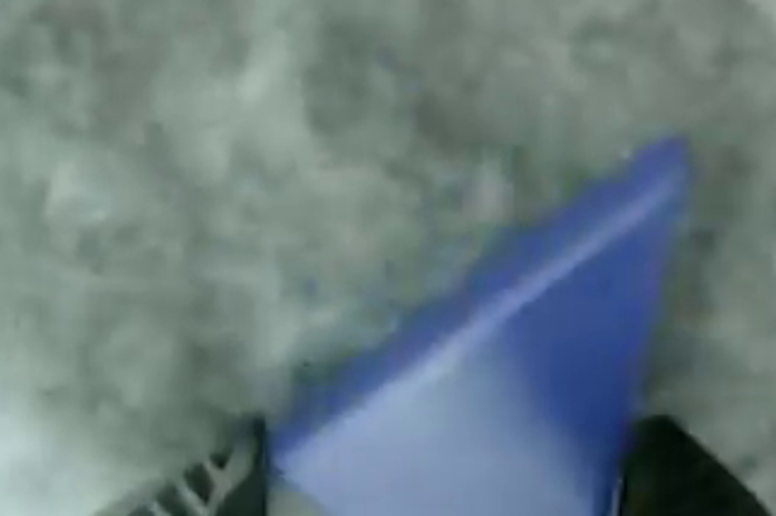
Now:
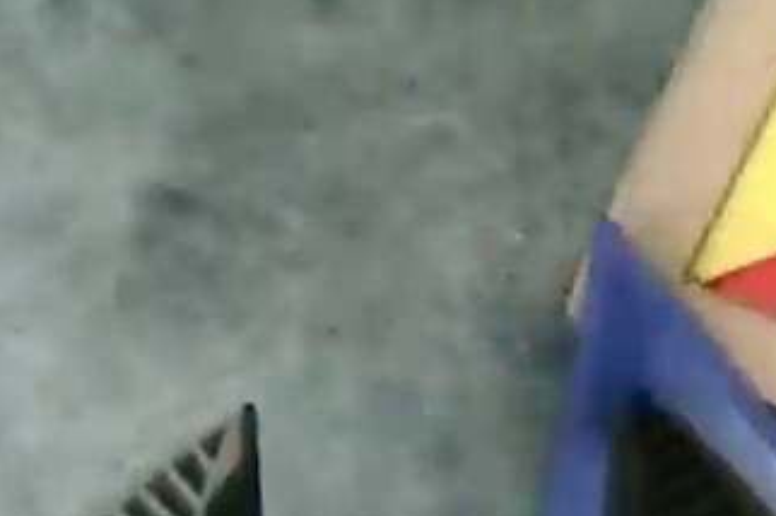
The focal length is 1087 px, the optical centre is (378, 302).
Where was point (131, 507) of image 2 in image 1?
on the gripper
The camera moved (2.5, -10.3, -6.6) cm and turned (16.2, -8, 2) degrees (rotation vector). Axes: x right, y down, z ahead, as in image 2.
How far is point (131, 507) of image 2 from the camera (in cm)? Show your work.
Same point in image 1: it moves with the camera, so can't triangulate
Depth by eye ≈ 10.6 cm
